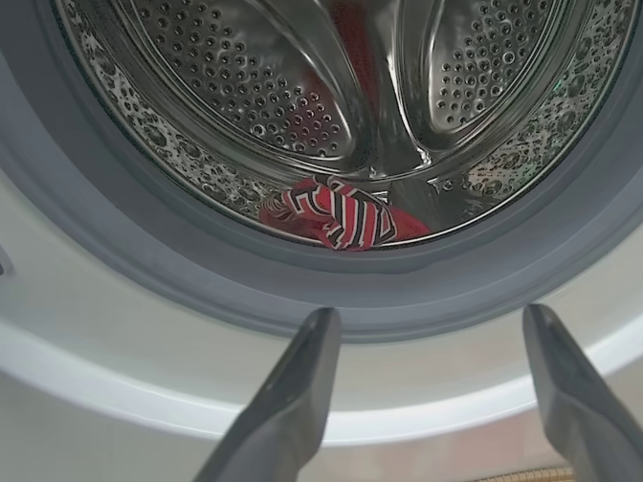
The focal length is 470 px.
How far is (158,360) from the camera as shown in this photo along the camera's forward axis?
0.894ft

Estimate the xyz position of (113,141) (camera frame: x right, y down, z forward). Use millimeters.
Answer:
(-93, -46, 235)

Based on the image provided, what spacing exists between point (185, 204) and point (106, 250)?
0.044 metres

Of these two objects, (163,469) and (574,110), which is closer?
(574,110)

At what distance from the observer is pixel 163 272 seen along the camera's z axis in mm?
238

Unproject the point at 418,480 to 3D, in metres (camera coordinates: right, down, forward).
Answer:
(0.067, 0.167, 0.321)

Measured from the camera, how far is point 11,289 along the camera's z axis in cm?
24.5

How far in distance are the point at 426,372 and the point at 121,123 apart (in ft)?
0.692

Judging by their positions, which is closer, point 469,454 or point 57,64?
point 57,64

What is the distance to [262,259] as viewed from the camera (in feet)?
0.893

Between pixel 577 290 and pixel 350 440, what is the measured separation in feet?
0.547

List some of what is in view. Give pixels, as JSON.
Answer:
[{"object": "steel drum", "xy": [239, 74]}]

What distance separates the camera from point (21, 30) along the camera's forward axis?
19.5 centimetres

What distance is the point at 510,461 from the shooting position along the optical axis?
31.2 centimetres

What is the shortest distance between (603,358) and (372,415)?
14.9cm

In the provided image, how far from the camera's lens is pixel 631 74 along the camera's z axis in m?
0.193

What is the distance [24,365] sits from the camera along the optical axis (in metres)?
0.255
